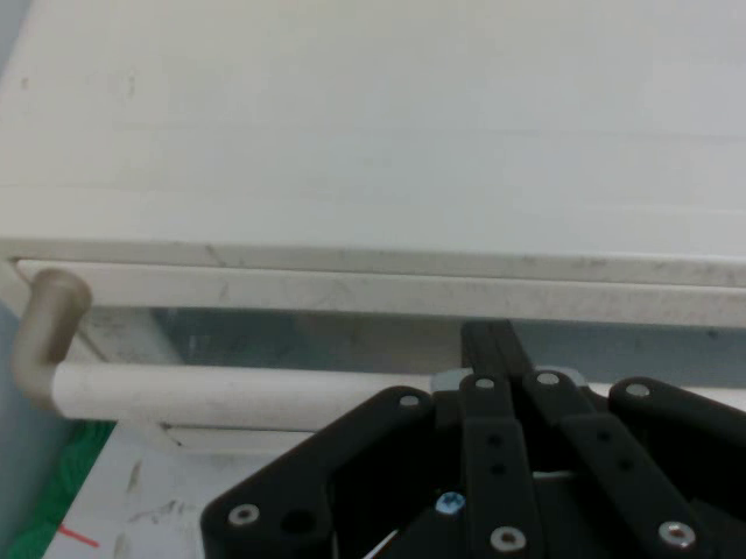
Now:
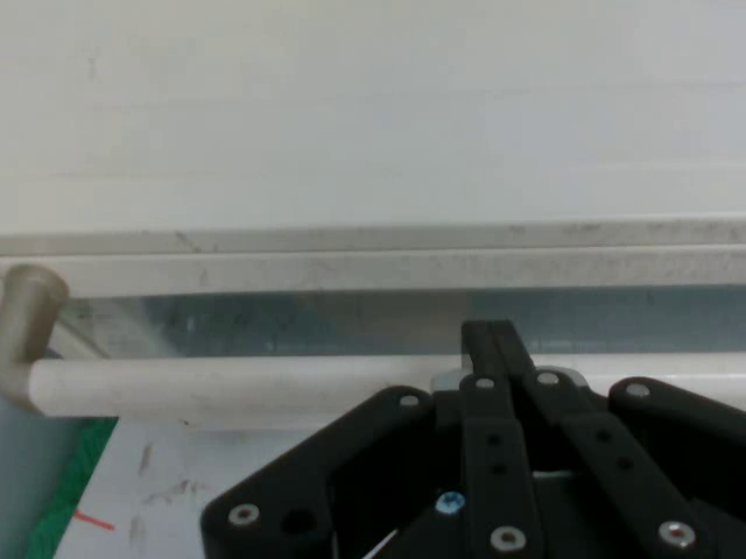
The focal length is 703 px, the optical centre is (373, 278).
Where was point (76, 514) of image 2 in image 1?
[61, 529]
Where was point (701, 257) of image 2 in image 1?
[698, 298]
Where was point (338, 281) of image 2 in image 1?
[353, 302]
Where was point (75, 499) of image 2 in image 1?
[56, 517]
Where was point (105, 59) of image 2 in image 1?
[144, 81]
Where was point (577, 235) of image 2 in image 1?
[584, 270]
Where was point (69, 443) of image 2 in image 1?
[51, 461]
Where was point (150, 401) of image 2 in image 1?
[170, 406]
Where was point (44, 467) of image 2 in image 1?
[25, 484]
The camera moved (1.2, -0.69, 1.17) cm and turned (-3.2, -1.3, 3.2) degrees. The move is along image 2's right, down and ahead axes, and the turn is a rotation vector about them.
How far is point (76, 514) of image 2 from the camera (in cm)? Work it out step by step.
Match in image 1: (61, 529)
Lens distortion: small
With the camera's turn undone = (61, 529) rotated by (3.2, 1.3, -3.2) degrees = (98, 499)
Parallax in x = 98 - 76 = 22 px
Pixels from centre = 98 - 373 = -275 px
Depth = (focal length * move right - pixels from centre * move ahead) / parallax = (703 * 1.2 - (-275) * 1.17) / 22 = (843.6 - (-321.75)) / 22 = 1165.35 / 22 = 53.0 cm
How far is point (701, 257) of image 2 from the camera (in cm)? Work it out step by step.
Match in image 1: (698, 298)
Lens distortion: small
With the camera's turn undone = (698, 298) rotated by (3.2, 1.3, -3.2) degrees = (717, 240)
Parallax in y = 240 - 257 = -17 px
Pixels from centre = 240 - 278 = -38 px
Depth = (focal length * move down - pixels from centre * move ahead) / parallax = (703 * (-0.69) - (-38) * 1.17) / (-17) = (-485.07 - (-44.46)) / (-17) = -440.61 / (-17) = 25.9 cm
